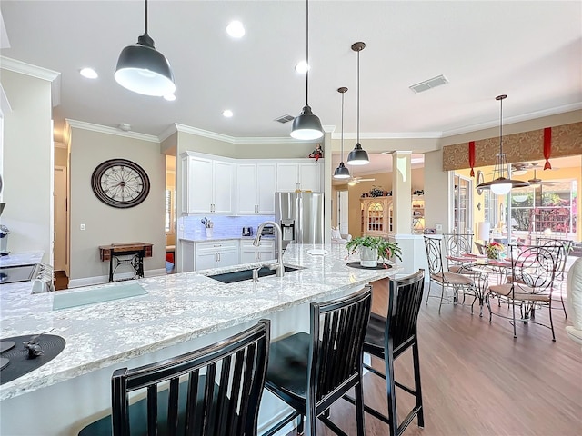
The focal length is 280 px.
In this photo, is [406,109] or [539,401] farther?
[406,109]

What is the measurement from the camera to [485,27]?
8.09ft

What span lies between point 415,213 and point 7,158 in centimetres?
943

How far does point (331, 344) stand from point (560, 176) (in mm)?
10010

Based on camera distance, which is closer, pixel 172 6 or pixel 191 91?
pixel 172 6

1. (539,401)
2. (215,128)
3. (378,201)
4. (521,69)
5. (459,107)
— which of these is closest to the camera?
(539,401)

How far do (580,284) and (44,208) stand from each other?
4951 mm

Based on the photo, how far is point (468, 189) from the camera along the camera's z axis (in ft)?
21.4

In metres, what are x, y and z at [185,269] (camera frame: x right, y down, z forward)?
(-2.01, 0.97, 5.33)

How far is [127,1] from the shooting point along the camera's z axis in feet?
7.20

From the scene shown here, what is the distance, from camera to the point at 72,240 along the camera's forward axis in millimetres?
5105

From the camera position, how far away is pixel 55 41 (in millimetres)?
2680

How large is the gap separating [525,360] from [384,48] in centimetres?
328

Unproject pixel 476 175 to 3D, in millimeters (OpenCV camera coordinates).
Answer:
(4549, -1039, 6918)

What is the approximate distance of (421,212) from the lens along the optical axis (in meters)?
9.28

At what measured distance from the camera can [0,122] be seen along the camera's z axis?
109 inches

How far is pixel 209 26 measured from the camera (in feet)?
8.12

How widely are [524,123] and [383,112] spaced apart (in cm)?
233

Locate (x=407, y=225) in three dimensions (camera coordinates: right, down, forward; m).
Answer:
(2.38, 0.16, 5.73)

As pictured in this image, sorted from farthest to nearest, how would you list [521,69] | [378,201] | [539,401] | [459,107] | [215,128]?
[378,201], [215,128], [459,107], [521,69], [539,401]

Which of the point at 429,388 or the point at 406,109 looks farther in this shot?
the point at 406,109

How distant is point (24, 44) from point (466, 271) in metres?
6.32

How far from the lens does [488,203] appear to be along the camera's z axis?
24.8 feet
